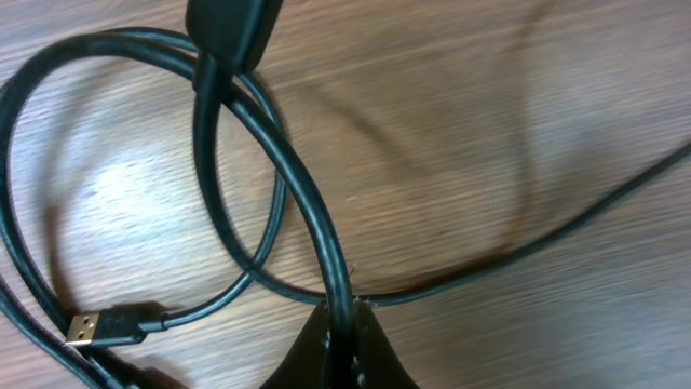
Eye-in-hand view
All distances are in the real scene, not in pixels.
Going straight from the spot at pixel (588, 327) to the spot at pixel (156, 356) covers 212 mm.
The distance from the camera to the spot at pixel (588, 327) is 178 mm.
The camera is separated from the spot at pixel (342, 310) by 78 mm.
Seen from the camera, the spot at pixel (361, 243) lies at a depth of 164 mm.
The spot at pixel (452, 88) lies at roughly 163 mm from the camera.
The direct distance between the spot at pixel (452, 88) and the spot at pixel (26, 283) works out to 205 mm.
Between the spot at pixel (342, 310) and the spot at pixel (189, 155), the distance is 111 mm.
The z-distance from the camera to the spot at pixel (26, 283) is 146 mm.
